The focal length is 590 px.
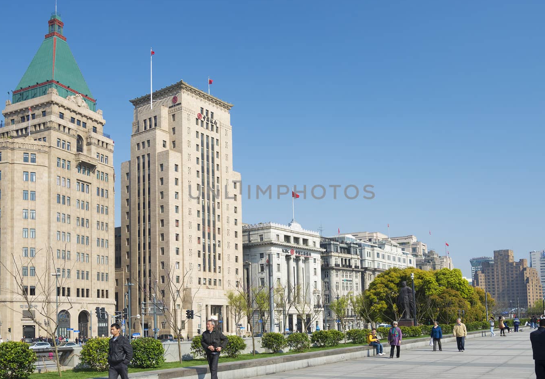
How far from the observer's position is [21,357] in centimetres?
1582

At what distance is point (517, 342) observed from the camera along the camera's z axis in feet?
135

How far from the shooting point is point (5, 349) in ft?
52.1

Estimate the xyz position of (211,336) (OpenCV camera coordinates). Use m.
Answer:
(-1.77, 4.26, 17.13)

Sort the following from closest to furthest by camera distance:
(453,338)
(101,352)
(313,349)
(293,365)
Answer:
1. (101,352)
2. (293,365)
3. (313,349)
4. (453,338)

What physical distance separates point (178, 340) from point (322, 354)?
6.45m

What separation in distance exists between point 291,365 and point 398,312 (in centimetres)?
5967

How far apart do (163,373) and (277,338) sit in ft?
35.3

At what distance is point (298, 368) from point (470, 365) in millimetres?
6852

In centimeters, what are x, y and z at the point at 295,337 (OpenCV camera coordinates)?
(108, 689, 2743)

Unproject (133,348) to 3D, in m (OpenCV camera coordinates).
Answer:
(-4.53, 5.19, 19.41)

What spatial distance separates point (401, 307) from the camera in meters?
64.7

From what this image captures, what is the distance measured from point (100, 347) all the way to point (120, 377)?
9.27ft

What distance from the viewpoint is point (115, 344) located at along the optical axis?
1479cm

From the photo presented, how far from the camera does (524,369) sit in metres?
21.1

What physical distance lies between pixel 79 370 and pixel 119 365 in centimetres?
544

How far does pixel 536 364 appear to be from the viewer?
46.8ft

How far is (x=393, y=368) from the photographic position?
22.7m

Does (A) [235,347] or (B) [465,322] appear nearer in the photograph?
(A) [235,347]

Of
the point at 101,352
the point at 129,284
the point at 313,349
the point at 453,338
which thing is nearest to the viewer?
the point at 101,352

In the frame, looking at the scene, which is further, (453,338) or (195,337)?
(453,338)

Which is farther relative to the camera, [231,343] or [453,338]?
[453,338]

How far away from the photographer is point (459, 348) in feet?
105
